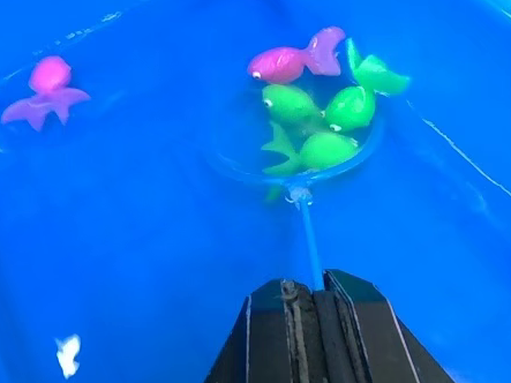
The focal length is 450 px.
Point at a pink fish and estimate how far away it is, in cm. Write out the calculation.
Pixel: (291, 59)
Edge pixels: (249, 64), (334, 51)
Apparent size = sqrt((334 - 249)^2 + (64 - 51)^2) = 86 px
True size ≈ 3.4 cm
Depth = focal length * true size / apparent size = 450 * 3.4 / 86 = 17.8 cm
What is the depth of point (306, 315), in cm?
7.5
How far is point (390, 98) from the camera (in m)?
0.173
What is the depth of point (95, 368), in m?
0.143
